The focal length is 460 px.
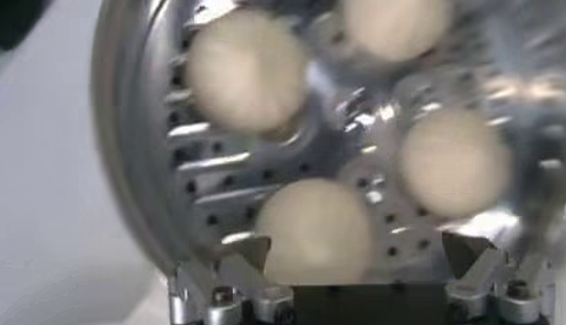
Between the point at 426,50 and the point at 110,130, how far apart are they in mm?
202

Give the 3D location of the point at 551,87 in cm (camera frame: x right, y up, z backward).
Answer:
(18.5, 5.1, -29.0)

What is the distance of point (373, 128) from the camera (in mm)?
311

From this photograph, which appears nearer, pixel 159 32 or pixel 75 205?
pixel 159 32

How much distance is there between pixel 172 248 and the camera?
275mm

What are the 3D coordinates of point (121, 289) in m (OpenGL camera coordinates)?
(-0.143, -0.115, -0.442)

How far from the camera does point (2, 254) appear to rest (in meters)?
0.44

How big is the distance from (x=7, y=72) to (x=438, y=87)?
38.4cm

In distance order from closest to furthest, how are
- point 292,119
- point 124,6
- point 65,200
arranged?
point 124,6
point 292,119
point 65,200

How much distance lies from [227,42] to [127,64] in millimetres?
55

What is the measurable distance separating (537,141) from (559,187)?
39mm

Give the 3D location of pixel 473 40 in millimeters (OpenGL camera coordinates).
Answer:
(141, 91, -320)

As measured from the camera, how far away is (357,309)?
15.0 cm

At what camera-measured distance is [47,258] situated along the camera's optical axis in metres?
0.44

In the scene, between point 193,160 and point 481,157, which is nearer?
point 481,157

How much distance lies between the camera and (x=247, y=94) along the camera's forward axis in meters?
0.27

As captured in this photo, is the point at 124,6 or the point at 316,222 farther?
the point at 316,222

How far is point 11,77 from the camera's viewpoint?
0.45 metres

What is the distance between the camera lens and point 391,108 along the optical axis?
0.31m

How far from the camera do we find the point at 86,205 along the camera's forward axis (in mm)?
445

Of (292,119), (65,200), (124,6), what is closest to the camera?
(124,6)

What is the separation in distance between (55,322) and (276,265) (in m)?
0.26

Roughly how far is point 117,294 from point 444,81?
341mm
